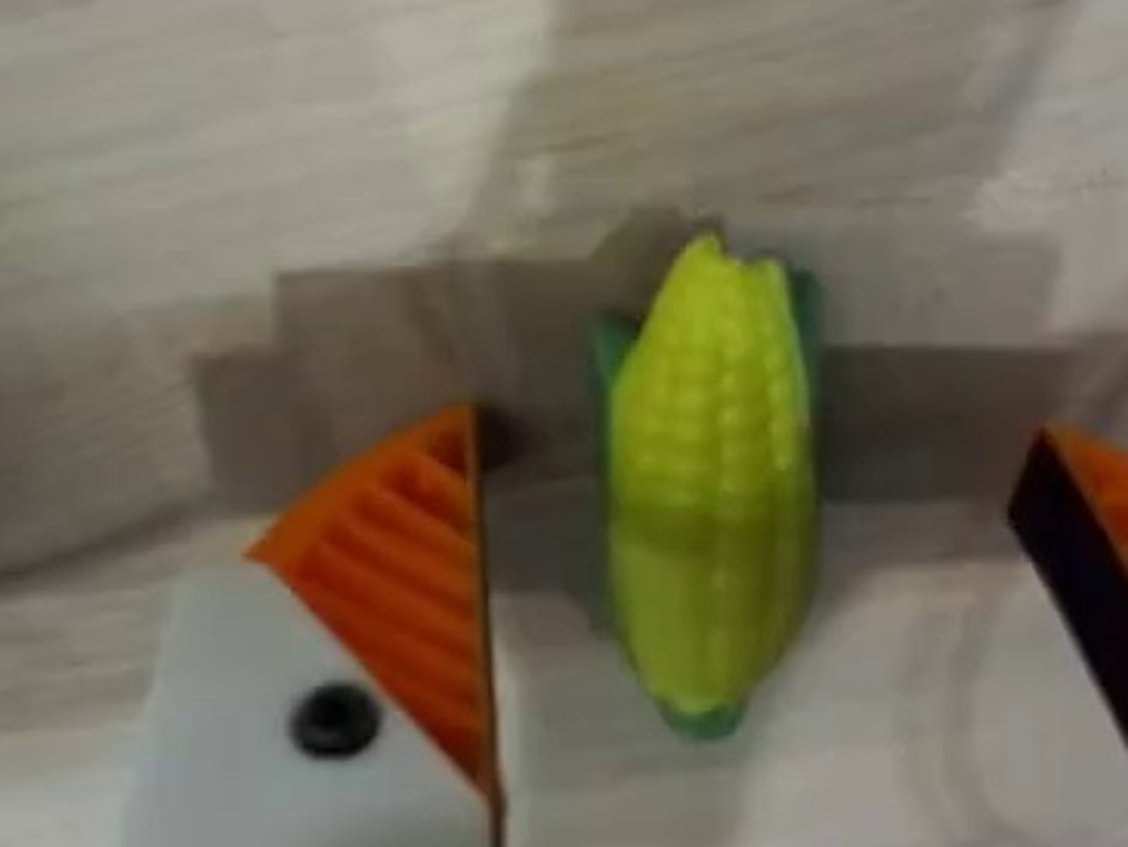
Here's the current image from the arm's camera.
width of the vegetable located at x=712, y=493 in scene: 3.4 centimeters.
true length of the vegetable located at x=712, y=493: 9.1 centimeters.
